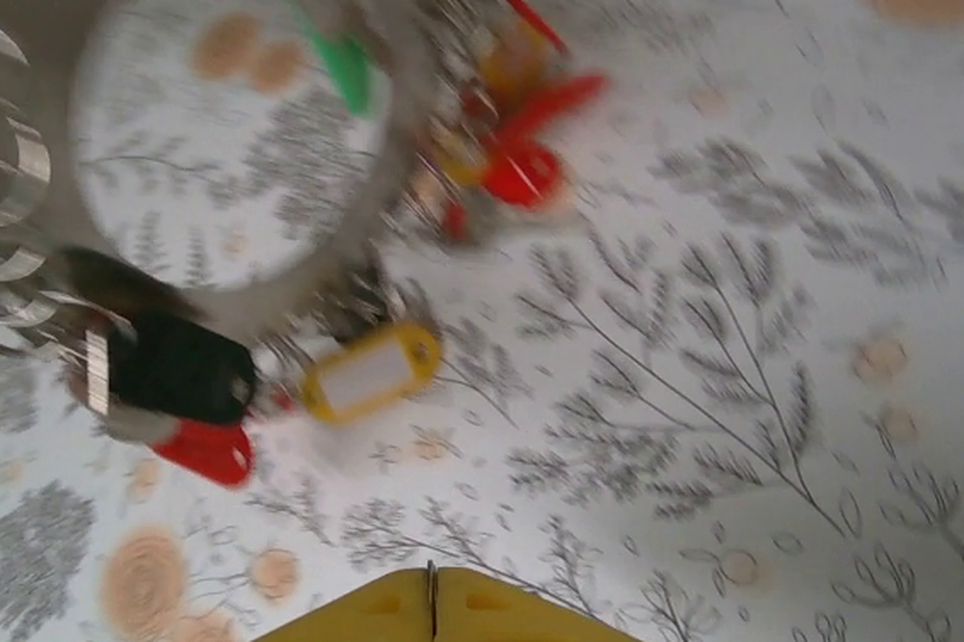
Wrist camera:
If my eyes are on the yellow tag at (390, 365) and I'm where the camera is, should I glance left or right to spot the key at (174, 366)?
Options: right | left
left
If this photo were rotated 90 degrees counterclockwise, would the yellow tag at (390, 365) be below or above the key at (174, 366)?
Options: below | above
above
